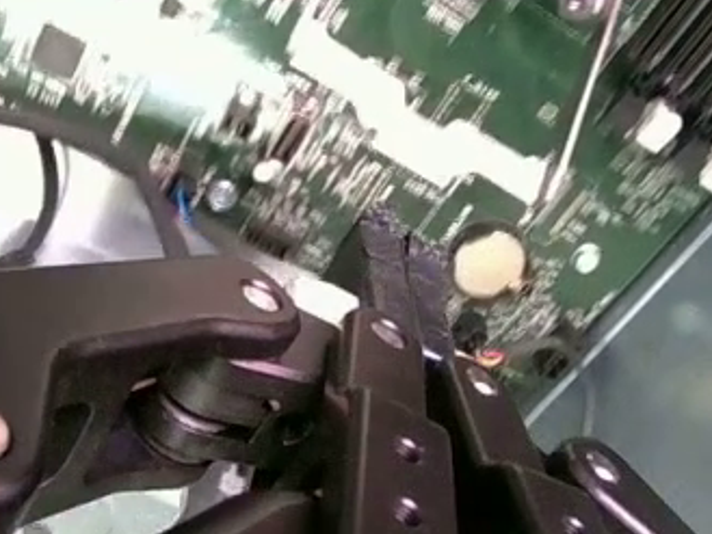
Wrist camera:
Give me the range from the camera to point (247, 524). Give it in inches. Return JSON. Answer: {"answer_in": 3.1}
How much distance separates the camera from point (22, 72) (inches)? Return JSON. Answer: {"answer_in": 8.4}
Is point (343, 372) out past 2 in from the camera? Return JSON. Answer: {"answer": true}
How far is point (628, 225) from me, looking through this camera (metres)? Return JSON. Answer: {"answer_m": 0.237}
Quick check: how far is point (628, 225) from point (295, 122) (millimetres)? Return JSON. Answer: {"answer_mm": 96}
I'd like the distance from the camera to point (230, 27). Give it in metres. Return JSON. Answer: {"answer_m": 0.209}
